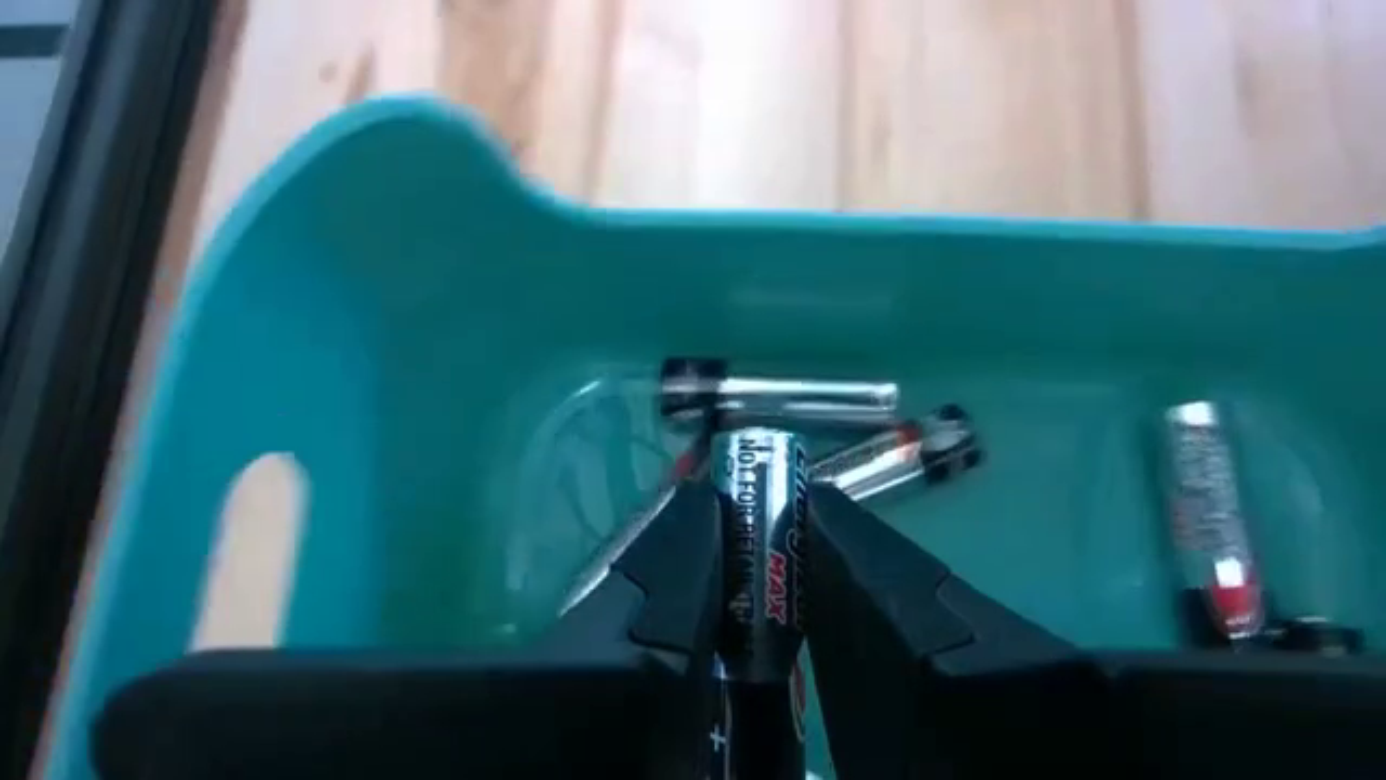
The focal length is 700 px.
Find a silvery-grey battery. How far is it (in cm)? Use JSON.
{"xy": [1220, 575], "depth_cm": 13.5}
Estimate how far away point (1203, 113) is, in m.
0.165
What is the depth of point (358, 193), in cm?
9.5
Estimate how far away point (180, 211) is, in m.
0.175
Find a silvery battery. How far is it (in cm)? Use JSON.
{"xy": [759, 464], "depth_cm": 9.4}
